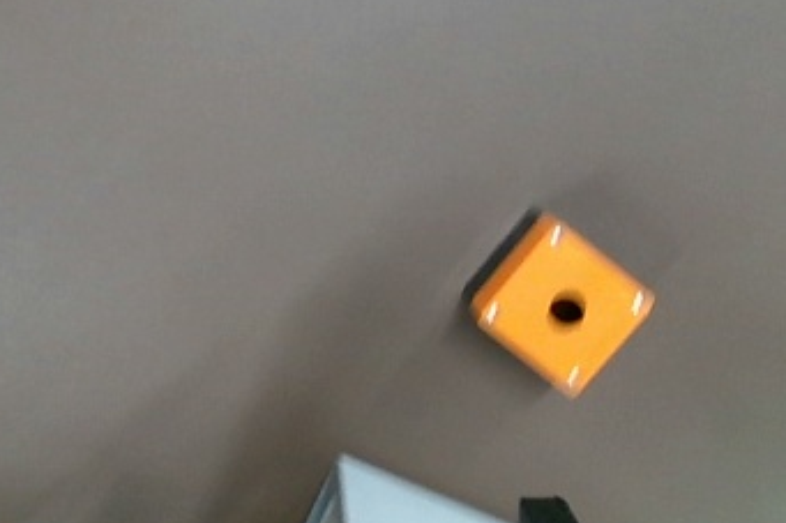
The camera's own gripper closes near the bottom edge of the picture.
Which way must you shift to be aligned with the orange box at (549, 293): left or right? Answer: right
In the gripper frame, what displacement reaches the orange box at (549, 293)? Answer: 15.0cm right; 4.0cm down; 35.1cm forward
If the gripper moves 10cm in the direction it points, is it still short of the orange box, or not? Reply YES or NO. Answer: YES
